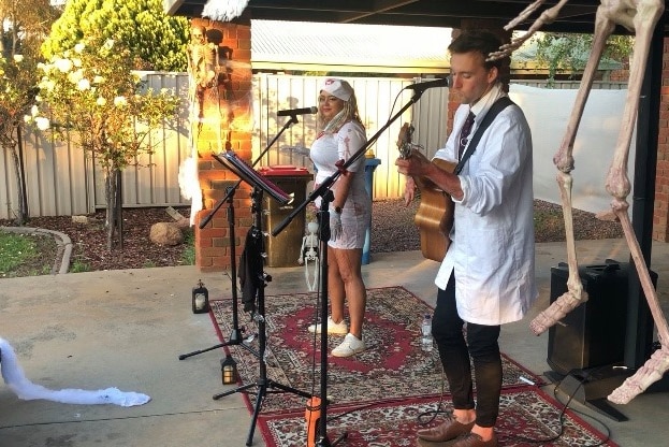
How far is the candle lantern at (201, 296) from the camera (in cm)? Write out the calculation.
Edge pixels: (200, 279), (200, 313)
Physical size across the view ≈ 26.6 cm
Apparent size = 313 - 279 = 34 px
Focal length ≈ 700 px
Distance from the camera = focal length * physical size / apparent size = 700 * 26.6 / 34 = 547.6 cm
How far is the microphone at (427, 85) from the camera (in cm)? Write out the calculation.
Edge pixels: (405, 88), (450, 79)
Physical size across the view ≈ 20.1 cm
Apparent size = sqrt((450 - 405)^2 + (88 - 79)^2) = 46 px
Distance from the camera = focal length * physical size / apparent size = 700 * 20.1 / 46 = 305.9 cm
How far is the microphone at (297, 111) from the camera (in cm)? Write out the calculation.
Edge pixels: (276, 113), (317, 109)
Physical size across the view ≈ 26.4 cm
Apparent size = sqrt((317 - 276)^2 + (113 - 109)^2) = 41 px
Distance from the camera = focal length * physical size / apparent size = 700 * 26.4 / 41 = 450.7 cm
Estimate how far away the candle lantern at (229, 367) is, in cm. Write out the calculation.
Edge pixels: (228, 354), (230, 384)
Physical size across the view ≈ 17.7 cm
Apparent size = sqrt((230 - 228)^2 + (384 - 354)^2) = 30 px
Distance from the camera = focal length * physical size / apparent size = 700 * 17.7 / 30 = 413.0 cm
